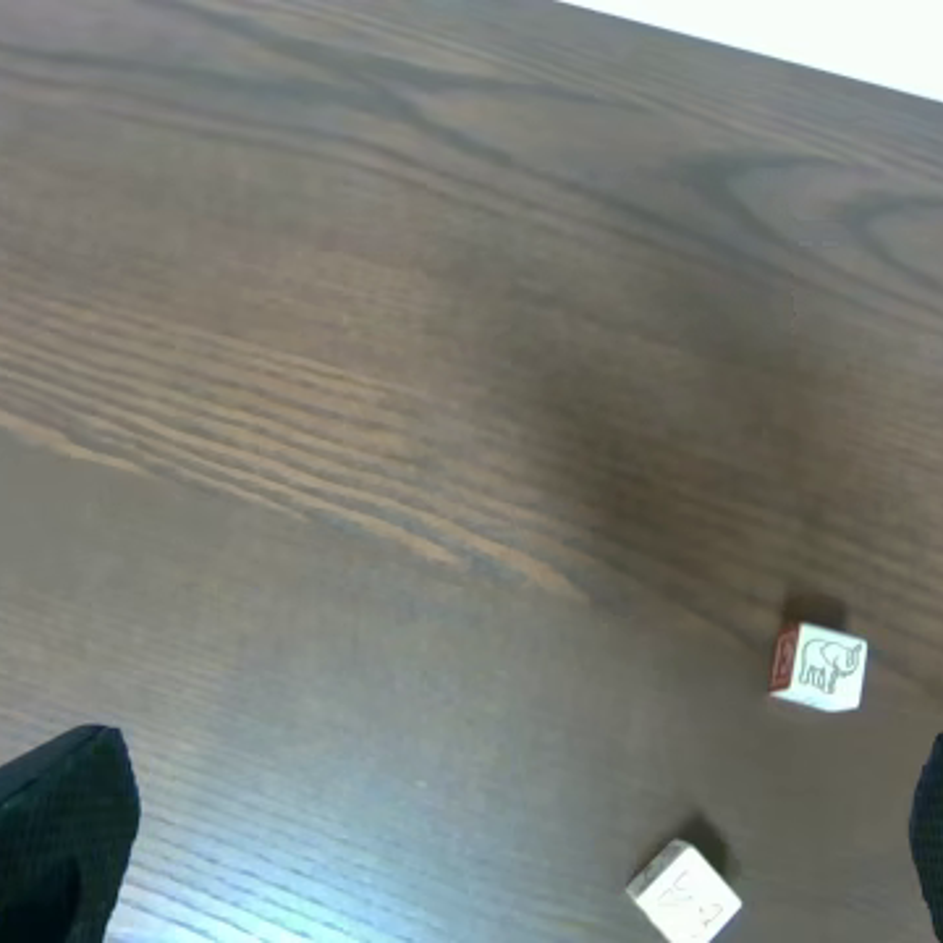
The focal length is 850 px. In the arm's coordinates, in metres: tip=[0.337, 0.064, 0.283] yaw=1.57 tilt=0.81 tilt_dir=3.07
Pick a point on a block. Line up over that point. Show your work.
Block: pixel (815, 653)
Going straight down, the gripper lands at: (465, 781)
Error right in the picture ≈ 0.149 m
Error up in the picture ≈ 0.052 m
Picture right, in the arm's axes = (cos(yaw), sin(yaw)) = (cos(1.57), sin(1.57)) = (0.001, 1.000)
Picture up, in the arm's axes = (-sin(yaw), cos(yaw)) = (-1.000, 0.001)
Move = error right · picture right + error up · picture up = 0.149 · (0.001, 1.000) + 0.052 · (-1.000, 0.001) = (-0.052, 0.149) m
Goal = tip + move = (0.337, 0.064) + (-0.052, 0.149) = (0.285, 0.213) m
Distance to move = √((-0.052)² + 0.149²) = 0.158 m
Lined up to begin with (within 0.02 m)? 0.158 ≥ 0.02, so no
